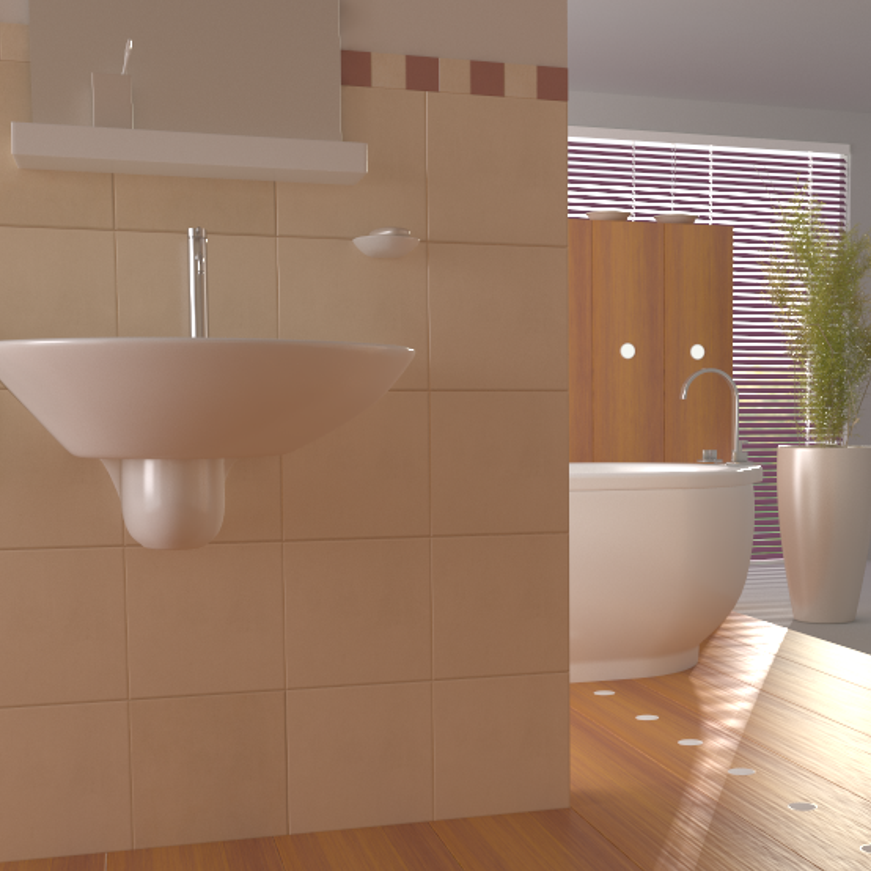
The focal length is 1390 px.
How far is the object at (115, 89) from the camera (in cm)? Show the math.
Endpoints: (128, 39), (130, 128)
True size ≈ 14.4 cm
Apparent size = √((130 - 128)² + (128 - 39)²) = 89 px
Depth = focal length · true size / apparent size = 1390 · 14.4 / 89 = 224.9 cm
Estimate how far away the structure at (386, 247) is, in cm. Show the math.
Endpoints: (353, 243), (418, 245)
True size ≈ 11.4 cm
Apparent size = √((418 - 353)² + (245 - 243)²) = 65 px
Depth = focal length · true size / apparent size = 1390 · 11.4 / 65 = 243.8 cm
